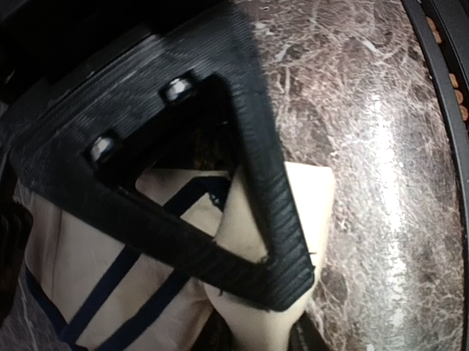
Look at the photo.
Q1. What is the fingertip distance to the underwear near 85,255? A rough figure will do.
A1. ~3 in

